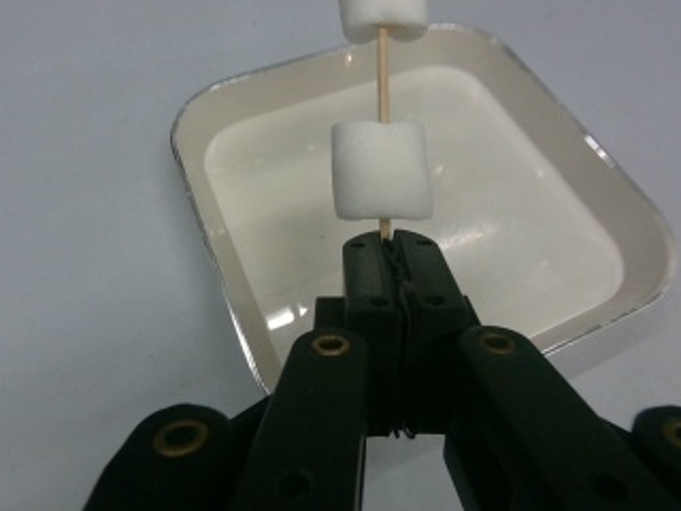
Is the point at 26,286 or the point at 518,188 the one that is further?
the point at 518,188

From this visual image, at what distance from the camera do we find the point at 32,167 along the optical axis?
19.0 centimetres

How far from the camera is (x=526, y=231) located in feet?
0.584

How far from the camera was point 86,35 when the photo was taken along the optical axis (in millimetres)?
230

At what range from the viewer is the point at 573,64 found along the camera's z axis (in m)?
0.226

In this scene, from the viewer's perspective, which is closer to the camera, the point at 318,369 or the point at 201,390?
the point at 318,369

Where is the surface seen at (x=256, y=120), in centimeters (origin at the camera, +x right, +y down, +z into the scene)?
(-3.7, -5.9, 20.1)

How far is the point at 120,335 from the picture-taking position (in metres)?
0.157

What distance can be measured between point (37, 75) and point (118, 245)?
109 mm

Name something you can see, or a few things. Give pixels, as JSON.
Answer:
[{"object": "wooden skewer", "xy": [381, 67]}]

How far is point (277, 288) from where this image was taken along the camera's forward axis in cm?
16.4

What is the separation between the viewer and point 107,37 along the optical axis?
0.751 feet

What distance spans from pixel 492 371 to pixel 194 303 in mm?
124

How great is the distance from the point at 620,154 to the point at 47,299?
237 millimetres

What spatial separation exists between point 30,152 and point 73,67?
5.3cm

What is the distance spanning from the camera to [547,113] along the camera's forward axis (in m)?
0.189

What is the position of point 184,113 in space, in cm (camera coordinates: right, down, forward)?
(-6.1, -5.5, 17.9)

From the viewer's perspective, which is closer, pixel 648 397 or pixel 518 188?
pixel 648 397
